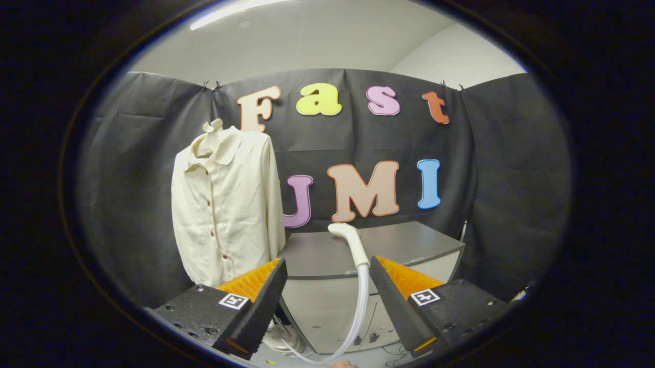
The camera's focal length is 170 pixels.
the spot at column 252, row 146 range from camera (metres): 0.39
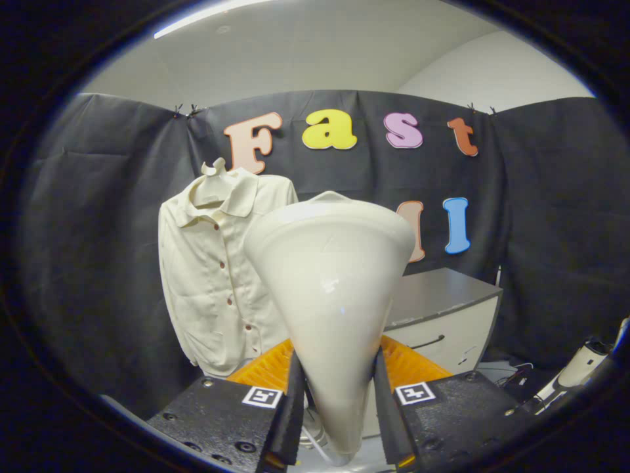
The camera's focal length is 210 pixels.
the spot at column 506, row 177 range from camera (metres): 0.76
